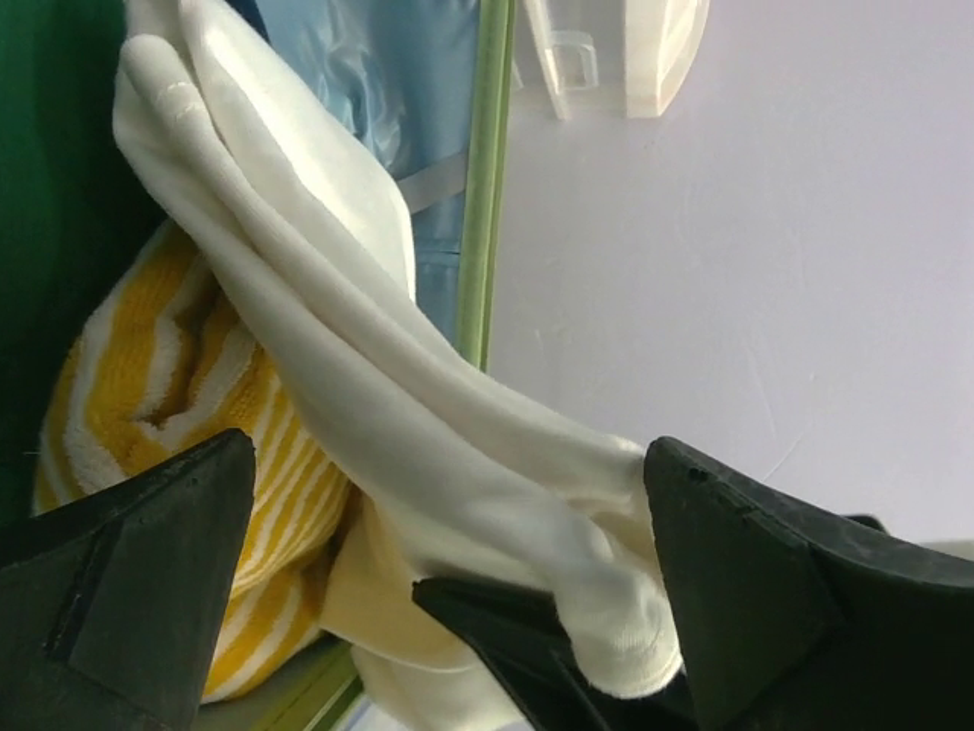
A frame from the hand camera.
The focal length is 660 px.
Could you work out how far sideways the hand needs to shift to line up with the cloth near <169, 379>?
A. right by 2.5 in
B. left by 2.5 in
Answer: B. left by 2.5 in
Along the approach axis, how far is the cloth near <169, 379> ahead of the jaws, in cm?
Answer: 1.2 cm
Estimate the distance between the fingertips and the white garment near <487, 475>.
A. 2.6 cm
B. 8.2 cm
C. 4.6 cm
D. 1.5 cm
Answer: D. 1.5 cm
